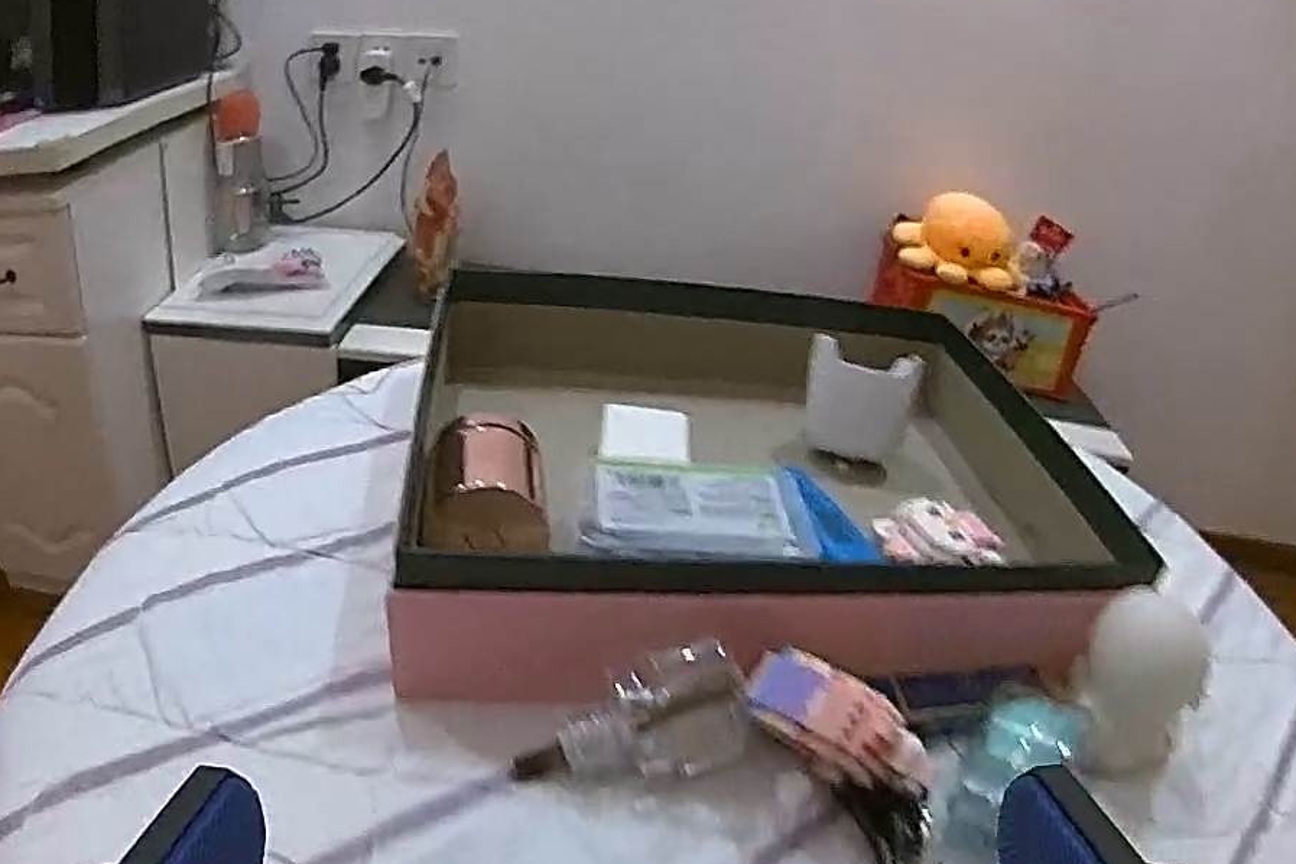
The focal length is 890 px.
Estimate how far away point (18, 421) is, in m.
1.045
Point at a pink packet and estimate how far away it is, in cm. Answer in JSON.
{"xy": [834, 718], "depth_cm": 24.4}
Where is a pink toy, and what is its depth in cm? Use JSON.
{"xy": [938, 538], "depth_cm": 34.0}
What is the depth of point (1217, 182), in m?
1.285
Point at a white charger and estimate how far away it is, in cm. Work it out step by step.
Position in the image: (646, 437)
Opposite edges: (601, 430), (689, 438)
Size in pixels = √((689 − 601)² + (438 − 430)²) = 88 px
Real size ≈ 3.8 cm
Depth = focal length × real size / size in pixels = 890 × 3.8 / 88 = 38.4 cm
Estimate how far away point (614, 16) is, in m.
1.226
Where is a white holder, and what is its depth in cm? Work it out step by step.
Position in the image: (863, 393)
Opposite edges: (806, 395), (911, 419)
Size in pixels = √((911 − 806)² + (419 − 395)²) = 108 px
Real size ≈ 5.3 cm
Depth = focal length × real size / size in pixels = 890 × 5.3 / 108 = 43.7 cm
